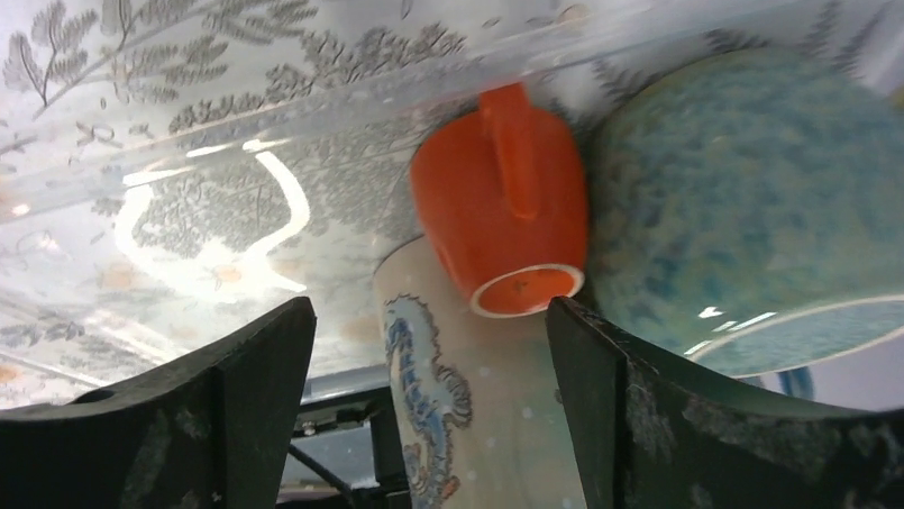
Lateral shift needed to align the end effector with the teal glazed mug at pixel (747, 157)?
=> right: 8.6 centimetres
What's the horizontal offset of the handle at pixel (505, 105) from the tool tip in this view?
=> right: 2.2 centimetres
Along the line the hand is pointing, how far ahead of the fingertips does the teal glazed mug at pixel (747, 157) lie?
=> 1.9 centimetres
By how much should the gripper move forward to bring its tips level with the handle at pixel (505, 105)?
=> 3.9 centimetres
